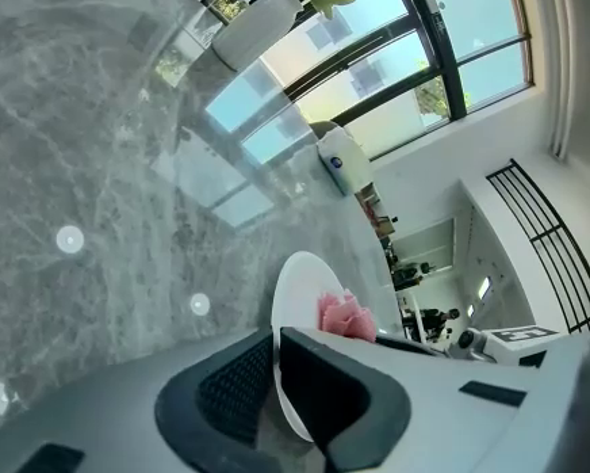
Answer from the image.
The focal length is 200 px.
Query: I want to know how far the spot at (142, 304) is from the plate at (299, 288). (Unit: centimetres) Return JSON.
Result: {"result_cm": 11.5}
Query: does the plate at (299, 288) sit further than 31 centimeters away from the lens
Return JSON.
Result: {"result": false}
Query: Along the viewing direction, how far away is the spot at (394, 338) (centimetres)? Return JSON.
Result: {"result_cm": 18.8}
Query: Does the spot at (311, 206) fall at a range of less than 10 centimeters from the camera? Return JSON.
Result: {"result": false}
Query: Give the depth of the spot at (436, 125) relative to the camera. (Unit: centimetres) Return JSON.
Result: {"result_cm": 280.3}
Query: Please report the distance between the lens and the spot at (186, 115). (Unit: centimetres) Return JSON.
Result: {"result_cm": 12.6}
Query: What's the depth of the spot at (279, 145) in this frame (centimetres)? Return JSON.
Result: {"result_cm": 26.1}
